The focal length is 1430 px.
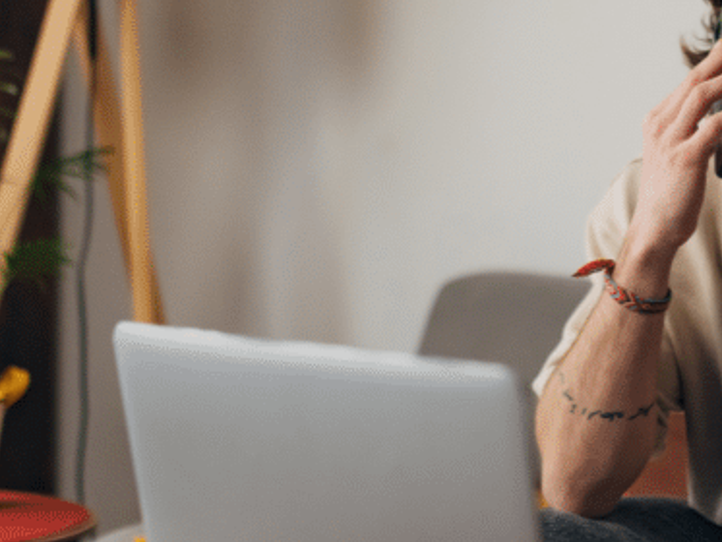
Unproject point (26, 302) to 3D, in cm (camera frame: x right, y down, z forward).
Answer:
(-68, 7, 303)

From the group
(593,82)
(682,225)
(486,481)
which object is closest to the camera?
(486,481)

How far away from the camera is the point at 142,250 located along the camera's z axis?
2.54 m

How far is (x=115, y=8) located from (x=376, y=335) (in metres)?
0.87

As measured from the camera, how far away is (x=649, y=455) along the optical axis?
1358 millimetres

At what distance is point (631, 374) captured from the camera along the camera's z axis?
1308mm

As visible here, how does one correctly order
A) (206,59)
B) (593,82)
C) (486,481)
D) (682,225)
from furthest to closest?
(206,59)
(593,82)
(682,225)
(486,481)

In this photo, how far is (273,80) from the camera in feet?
9.19

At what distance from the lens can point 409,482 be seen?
2.20 ft

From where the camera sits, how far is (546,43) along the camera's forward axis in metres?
2.47

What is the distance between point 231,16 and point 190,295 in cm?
56

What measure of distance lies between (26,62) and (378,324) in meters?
0.95

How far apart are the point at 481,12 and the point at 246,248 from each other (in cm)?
67

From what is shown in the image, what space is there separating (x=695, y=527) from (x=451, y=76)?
136 centimetres

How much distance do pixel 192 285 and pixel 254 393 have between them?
2.22 m

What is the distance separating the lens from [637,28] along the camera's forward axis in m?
2.37

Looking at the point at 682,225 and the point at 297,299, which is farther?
the point at 297,299

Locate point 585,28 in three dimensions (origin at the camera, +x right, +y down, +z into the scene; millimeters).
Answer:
(383, -414, 2429)

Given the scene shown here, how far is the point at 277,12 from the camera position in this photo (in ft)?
9.16

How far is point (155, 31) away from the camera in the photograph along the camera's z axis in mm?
2965

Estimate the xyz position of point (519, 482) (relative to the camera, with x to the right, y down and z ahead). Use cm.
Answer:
(7, 9, 63)

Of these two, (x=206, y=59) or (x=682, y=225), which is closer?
(x=682, y=225)

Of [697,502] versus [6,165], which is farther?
[6,165]
